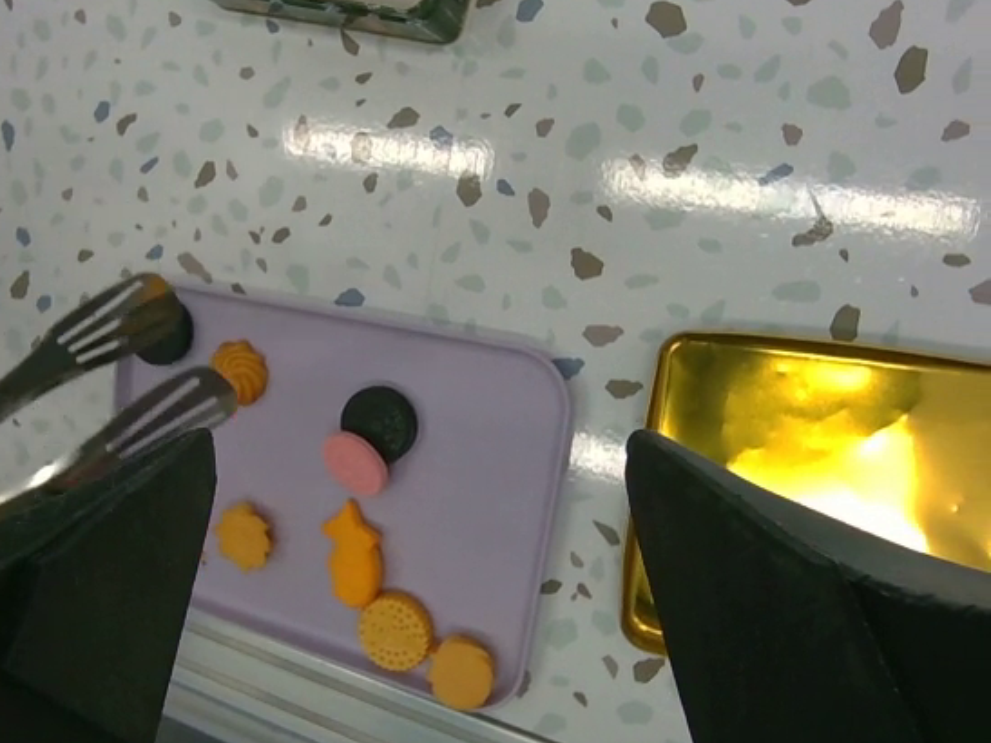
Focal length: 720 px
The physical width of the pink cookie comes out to 0.044 m.
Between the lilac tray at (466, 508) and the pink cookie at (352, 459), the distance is 0.073 m.
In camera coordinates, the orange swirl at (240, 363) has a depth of 0.448 m.
